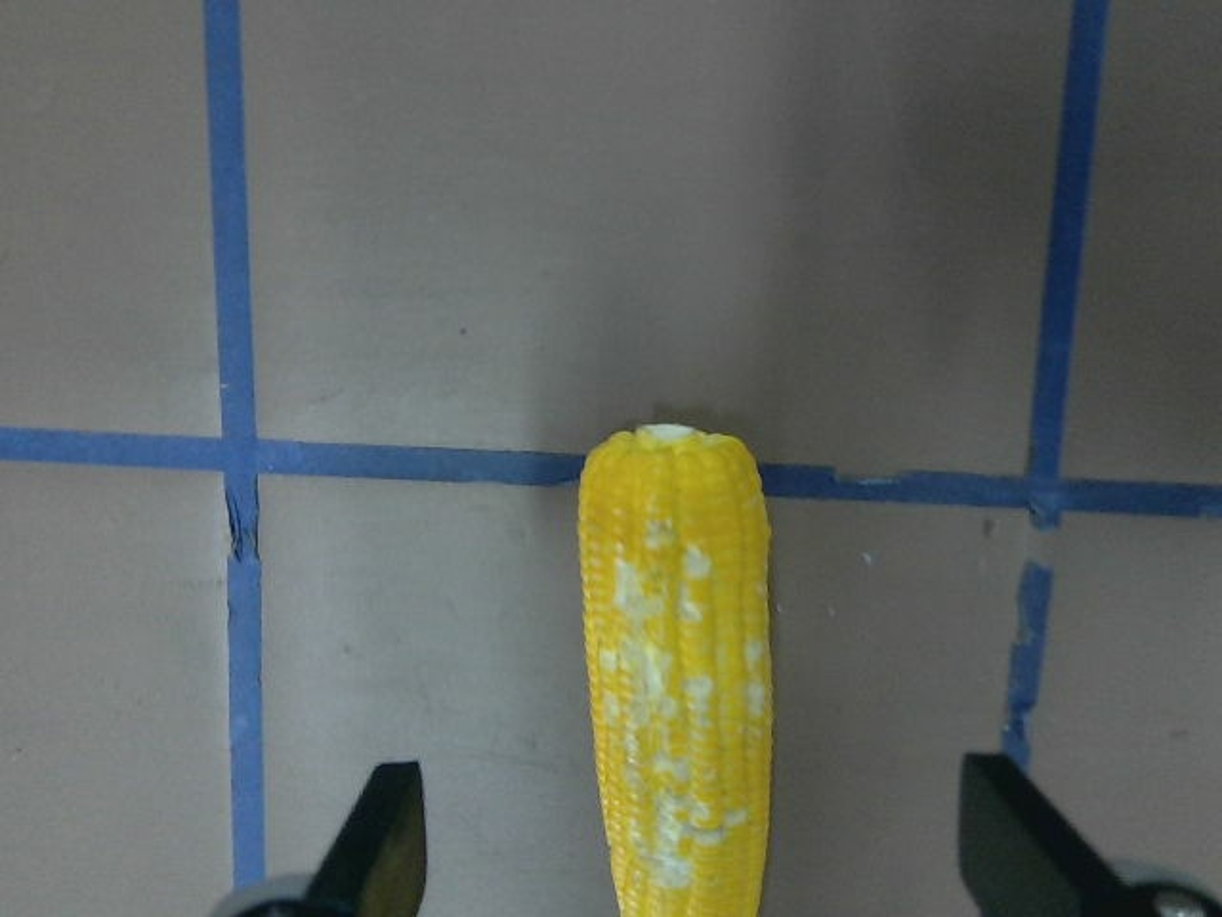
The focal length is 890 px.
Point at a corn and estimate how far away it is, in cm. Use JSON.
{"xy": [673, 520], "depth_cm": 21.6}
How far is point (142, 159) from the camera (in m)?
0.245
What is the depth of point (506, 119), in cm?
24.4
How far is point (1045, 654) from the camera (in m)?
0.270
